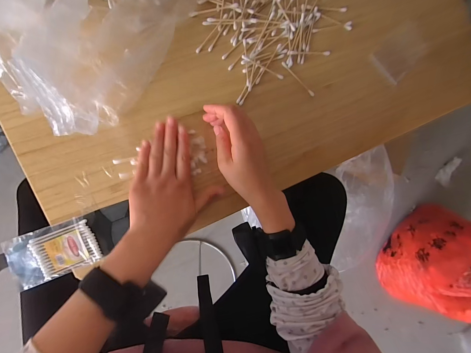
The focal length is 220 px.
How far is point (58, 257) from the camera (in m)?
0.291
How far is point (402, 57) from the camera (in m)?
0.392
